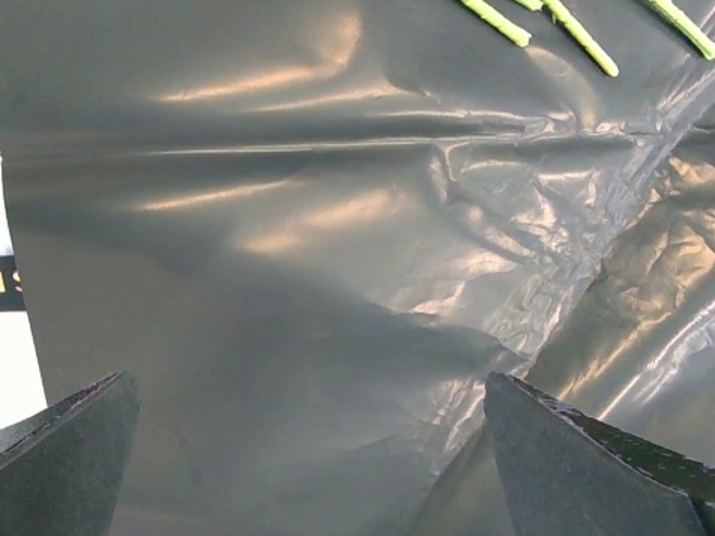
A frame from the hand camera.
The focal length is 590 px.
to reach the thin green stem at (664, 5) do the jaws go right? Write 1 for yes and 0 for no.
1

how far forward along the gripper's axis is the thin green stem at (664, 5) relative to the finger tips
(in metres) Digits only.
0.216

